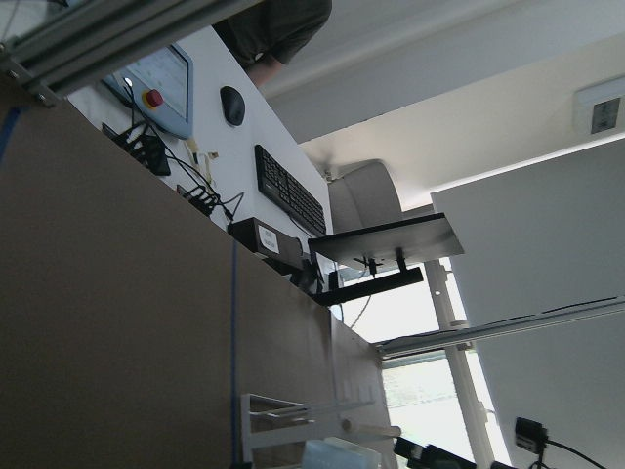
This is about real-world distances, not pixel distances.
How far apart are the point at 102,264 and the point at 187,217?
0.516 ft

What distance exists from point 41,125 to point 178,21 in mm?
190

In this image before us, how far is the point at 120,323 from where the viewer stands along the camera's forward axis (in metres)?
0.471

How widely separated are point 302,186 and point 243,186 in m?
0.326

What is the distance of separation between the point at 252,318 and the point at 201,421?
0.567 ft

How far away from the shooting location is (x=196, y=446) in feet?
1.564

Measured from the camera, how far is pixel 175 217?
1.977 feet

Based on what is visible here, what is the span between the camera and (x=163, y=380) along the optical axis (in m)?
0.481

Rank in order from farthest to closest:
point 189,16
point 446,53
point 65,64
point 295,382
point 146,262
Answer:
point 446,53 → point 295,382 → point 146,262 → point 65,64 → point 189,16

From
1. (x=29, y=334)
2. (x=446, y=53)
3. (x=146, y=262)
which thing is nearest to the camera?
(x=29, y=334)

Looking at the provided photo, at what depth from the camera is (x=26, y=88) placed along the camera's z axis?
19.12 inches

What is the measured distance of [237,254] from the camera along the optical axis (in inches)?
26.67

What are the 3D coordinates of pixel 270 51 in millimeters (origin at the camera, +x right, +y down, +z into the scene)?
(-145, -628, 1535)

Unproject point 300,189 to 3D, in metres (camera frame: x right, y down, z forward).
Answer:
(-0.035, -0.132, 1.245)

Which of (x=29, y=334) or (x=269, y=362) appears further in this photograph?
(x=269, y=362)

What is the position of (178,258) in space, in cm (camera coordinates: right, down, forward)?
(-17.1, 2.7, 57.5)

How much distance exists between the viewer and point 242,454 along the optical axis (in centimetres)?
52.3

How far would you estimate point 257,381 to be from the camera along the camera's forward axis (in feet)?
1.942

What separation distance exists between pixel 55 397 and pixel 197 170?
0.537 metres

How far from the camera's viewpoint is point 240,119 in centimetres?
103.1

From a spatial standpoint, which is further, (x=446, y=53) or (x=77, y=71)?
(x=446, y=53)

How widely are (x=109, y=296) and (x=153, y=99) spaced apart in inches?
17.61

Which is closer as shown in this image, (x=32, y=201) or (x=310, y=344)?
(x=32, y=201)
